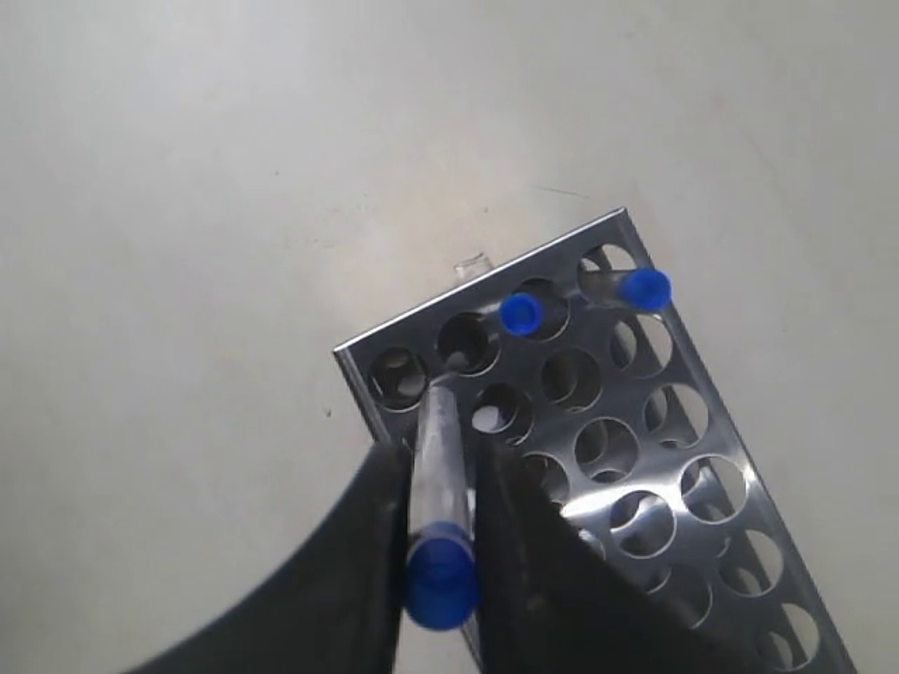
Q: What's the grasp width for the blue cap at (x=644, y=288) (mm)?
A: Approx. 15 mm
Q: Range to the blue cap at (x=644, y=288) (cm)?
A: Approx. 19.4 cm
